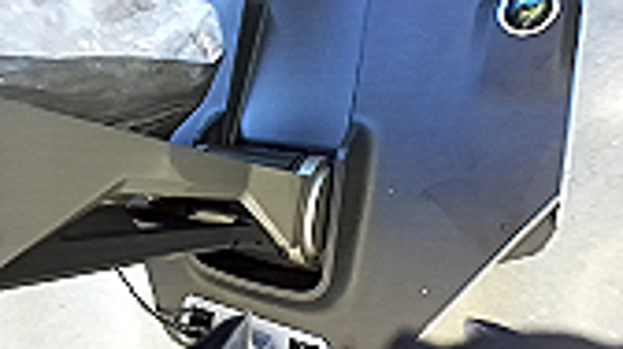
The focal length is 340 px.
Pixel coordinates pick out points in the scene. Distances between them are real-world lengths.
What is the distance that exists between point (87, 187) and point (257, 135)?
12.69 inches

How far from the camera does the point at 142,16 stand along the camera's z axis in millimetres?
282

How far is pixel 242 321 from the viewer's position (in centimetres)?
11.4

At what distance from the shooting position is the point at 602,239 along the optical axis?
54.3 cm

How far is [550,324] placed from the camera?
1.902 ft

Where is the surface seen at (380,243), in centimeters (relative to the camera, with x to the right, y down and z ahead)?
(8.0, 7.9, 38.4)

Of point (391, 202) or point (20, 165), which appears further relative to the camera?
point (391, 202)

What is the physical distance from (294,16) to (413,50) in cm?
18.2

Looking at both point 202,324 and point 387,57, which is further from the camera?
point 202,324

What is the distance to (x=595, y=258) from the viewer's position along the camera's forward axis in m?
0.547

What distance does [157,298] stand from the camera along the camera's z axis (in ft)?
1.760

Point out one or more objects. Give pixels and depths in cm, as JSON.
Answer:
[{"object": "jointed bar", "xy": [68, 180], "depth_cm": 15.5}]

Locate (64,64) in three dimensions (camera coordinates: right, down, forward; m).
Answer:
(-0.178, -0.080, 0.242)

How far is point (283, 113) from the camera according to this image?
1.508 feet

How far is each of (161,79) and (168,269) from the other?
0.335 meters

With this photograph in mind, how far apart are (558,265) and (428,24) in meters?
0.473

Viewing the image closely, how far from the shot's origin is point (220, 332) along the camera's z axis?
104 mm

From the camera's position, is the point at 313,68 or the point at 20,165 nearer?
the point at 20,165
